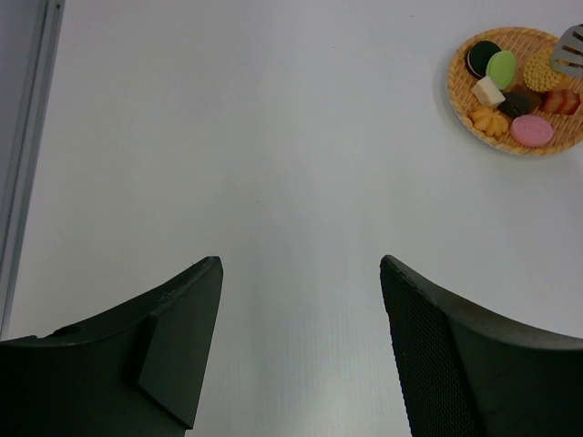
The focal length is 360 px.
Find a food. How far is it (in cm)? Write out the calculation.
Location: (563, 102)
Edge pixels: (559, 113), (561, 90)
Size in pixels = √((561 − 559)² + (113 − 90)²) = 23 px
Real size ≈ 2.5 cm
Depth = focal length × real size / size in pixels = 360 × 2.5 / 23 = 39.1 cm
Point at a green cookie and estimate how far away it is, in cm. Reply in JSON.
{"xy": [501, 68], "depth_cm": 41.1}
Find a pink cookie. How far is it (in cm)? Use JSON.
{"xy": [531, 131], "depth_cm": 39.8}
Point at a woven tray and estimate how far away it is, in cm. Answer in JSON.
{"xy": [521, 40], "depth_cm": 43.9}
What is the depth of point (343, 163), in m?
0.42
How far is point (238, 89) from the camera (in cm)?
44.7
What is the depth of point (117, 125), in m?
0.44
